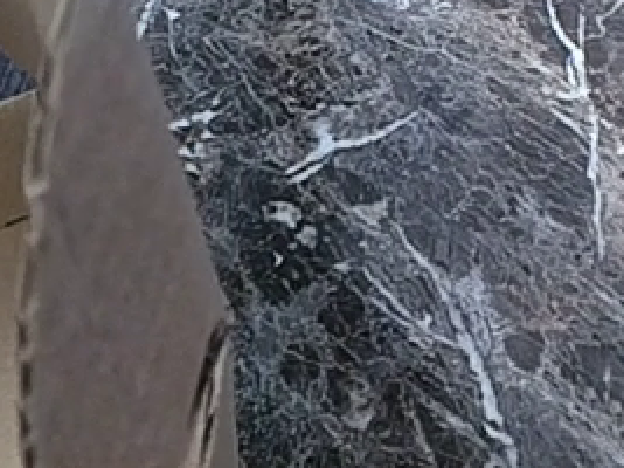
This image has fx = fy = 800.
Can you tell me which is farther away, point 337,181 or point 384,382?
point 337,181

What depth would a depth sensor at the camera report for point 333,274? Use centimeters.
approximately 31.2 centimeters

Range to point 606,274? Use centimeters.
approximately 31.3 centimeters

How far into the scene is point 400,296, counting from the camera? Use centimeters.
approximately 30.7 centimeters

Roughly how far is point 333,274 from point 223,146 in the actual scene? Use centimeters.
approximately 8.2 centimeters

